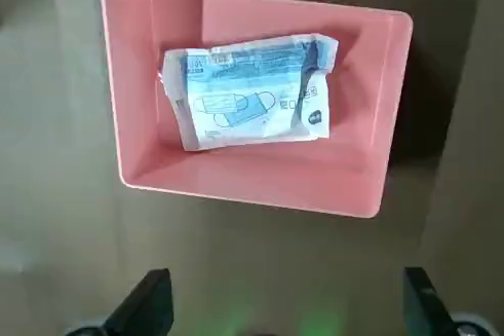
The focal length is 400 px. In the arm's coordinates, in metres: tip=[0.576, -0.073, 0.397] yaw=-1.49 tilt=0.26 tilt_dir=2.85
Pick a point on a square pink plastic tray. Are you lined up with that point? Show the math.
Square pink plastic tray: pixel (259, 200)
Spot straight below the gripper: (334, 70)
Error right in the picture: about -0.087 m
Error up in the picture: about -0.141 m
Picture right, in the arm's axes = (cos(yaw), sin(yaw)) = (cos(-1.49), sin(-1.49)) = (0.081, -0.997)
Picture up, in the arm's axes = (-sin(yaw), cos(yaw)) = (0.997, 0.081)
Move = error right * picture right + error up * picture up = -0.087 * (0.081, -0.997) + (-0.141) * (0.997, 0.081) = (-0.148, 0.075) m
New position = tip + move = (0.576, -0.073) + (-0.148, 0.075) = (0.428, 0.002) m
Distance to move = sqrt((-0.148)^2 + 0.075^2) = 0.166 m
Lined up (within 0.02 m)? 0.166 >= 0.02, so no
